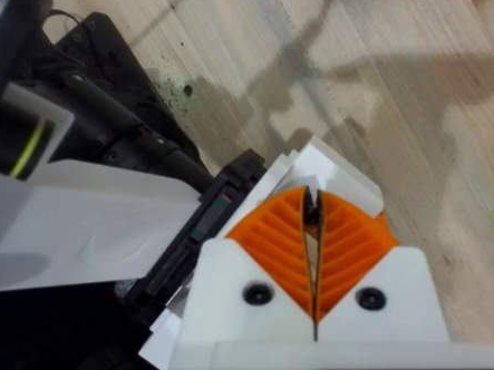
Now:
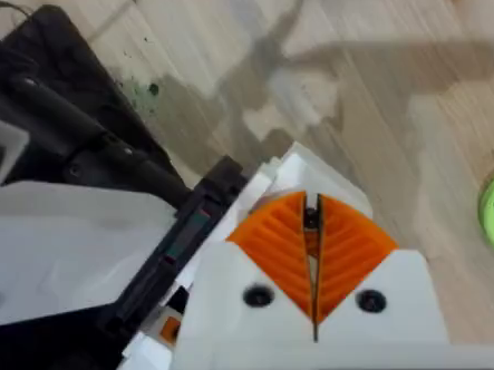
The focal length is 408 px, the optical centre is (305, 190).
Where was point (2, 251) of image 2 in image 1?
[50, 213]
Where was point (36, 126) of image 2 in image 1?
[81, 116]
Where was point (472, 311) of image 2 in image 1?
[492, 315]
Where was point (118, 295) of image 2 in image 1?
[148, 271]
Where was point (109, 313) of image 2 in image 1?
[139, 288]
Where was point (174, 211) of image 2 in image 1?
[198, 195]
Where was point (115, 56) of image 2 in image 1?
[154, 59]
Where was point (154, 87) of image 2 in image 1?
[188, 88]
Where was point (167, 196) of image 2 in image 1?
[193, 182]
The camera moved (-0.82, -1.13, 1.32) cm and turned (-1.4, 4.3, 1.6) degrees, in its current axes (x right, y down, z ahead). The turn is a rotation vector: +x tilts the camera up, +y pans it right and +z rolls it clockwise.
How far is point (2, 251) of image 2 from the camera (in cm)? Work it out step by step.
In image 1: (50, 213)
Lens distortion: small
Corrected for the turn = (50, 213) rotated by (1.4, -4.3, -1.6) degrees = (6, 212)
Parallax in y = 212 - 251 = -39 px
Pixels from centre = 212 - 190 = 22 px
Depth = (focal length * move down - pixels from centre * move ahead) / parallax = (408 * (-1.13) - 22 * 1.32) / (-39) = (-461.04 - 29.04) / (-39) = -490.08 / (-39) = 12.6 cm
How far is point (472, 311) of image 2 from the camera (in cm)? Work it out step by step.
In image 1: (492, 315)
Lens distortion: small
Corrected for the turn = (492, 315) rotated by (1.4, -4.3, -1.6) degrees = (458, 296)
Parallax in y = 296 - 311 = -15 px
Pixels from centre = 296 - 190 = 106 px
Depth = (focal length * move down - pixels from centre * move ahead) / parallax = (408 * (-1.13) - 106 * 1.32) / (-15) = (-461.04 - 139.92) / (-15) = -600.96 / (-15) = 40.1 cm
